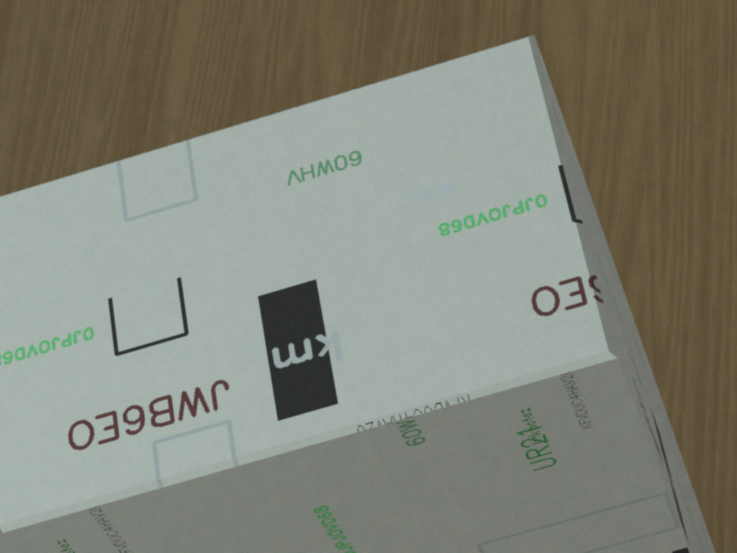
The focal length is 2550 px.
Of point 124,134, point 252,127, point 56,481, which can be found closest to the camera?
point 56,481

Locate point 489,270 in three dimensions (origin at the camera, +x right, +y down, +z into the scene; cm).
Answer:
(1.5, -0.1, 32.2)

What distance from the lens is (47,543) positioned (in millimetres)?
325

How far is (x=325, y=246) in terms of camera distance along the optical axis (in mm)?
331

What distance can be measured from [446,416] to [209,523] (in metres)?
0.035

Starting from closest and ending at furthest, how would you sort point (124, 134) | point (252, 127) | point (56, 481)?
point (56, 481)
point (252, 127)
point (124, 134)

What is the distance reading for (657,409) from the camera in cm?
38.9

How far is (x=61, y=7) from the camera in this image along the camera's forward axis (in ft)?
2.580

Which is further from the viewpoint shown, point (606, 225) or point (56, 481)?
point (606, 225)

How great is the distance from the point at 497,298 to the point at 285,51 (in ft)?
1.445

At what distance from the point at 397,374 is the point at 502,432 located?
1.5 centimetres

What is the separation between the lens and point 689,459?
643mm

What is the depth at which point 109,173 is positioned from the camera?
347 mm

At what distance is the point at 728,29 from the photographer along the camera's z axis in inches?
28.06

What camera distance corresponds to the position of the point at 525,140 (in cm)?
33.1

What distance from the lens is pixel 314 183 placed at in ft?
1.105

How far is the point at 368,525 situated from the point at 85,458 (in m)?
0.039

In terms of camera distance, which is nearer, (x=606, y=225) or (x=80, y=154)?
(x=606, y=225)

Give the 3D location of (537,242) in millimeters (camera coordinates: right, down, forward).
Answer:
(21, -4, 322)

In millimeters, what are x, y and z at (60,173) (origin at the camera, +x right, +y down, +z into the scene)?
(-91, -30, 750)

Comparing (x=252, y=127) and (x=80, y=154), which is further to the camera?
(x=80, y=154)

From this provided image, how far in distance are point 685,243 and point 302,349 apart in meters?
0.368

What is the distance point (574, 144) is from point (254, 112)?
98mm
